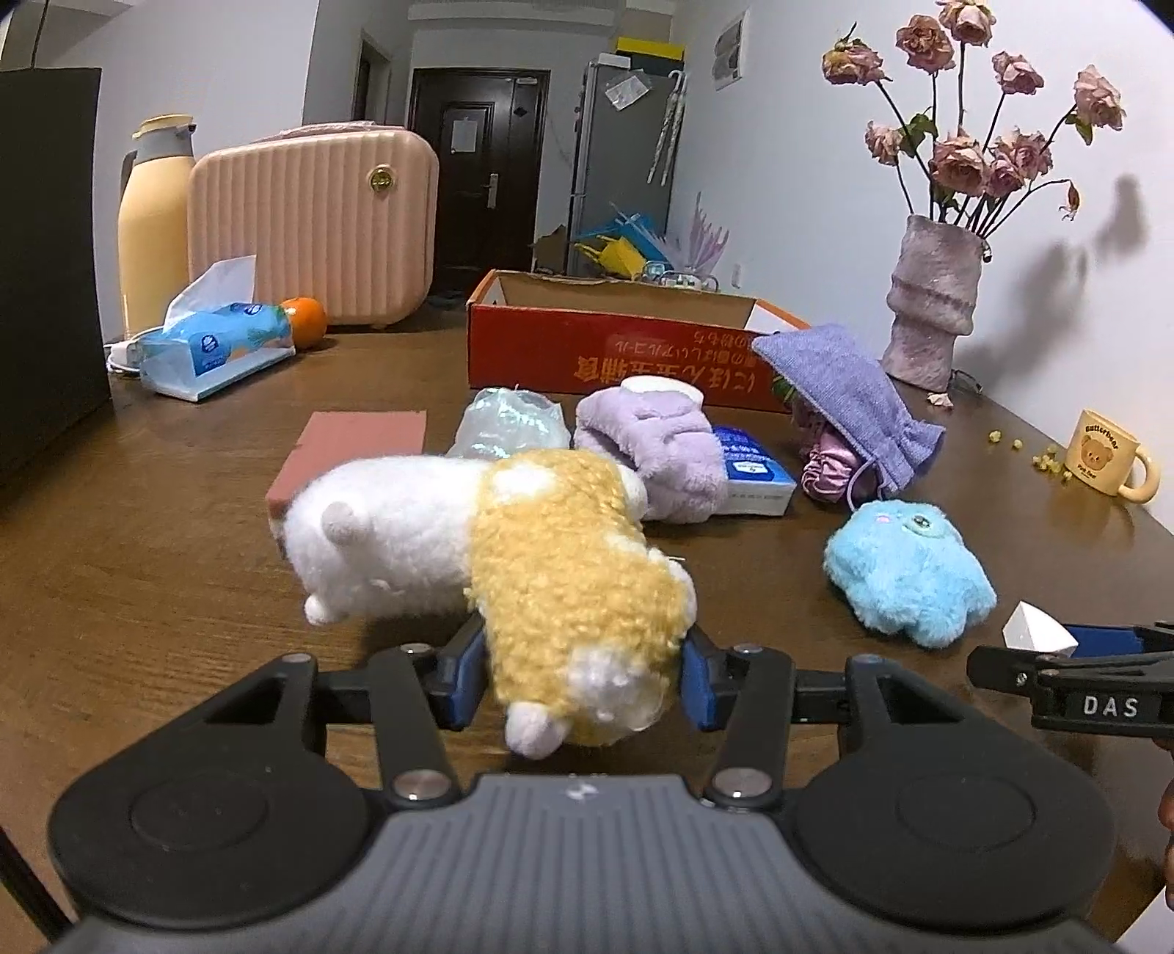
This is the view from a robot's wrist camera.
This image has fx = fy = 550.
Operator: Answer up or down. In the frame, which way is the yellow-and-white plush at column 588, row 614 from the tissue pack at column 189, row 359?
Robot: down
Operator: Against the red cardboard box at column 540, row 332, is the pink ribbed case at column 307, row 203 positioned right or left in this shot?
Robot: left
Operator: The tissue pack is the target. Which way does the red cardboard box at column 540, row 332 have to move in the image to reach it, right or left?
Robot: left
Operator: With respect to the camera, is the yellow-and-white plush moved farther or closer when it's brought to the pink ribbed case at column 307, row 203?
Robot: farther
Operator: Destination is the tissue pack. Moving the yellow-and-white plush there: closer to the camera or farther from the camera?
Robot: farther
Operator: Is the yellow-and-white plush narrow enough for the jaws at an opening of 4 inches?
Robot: yep
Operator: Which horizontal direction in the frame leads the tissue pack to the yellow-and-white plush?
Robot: right
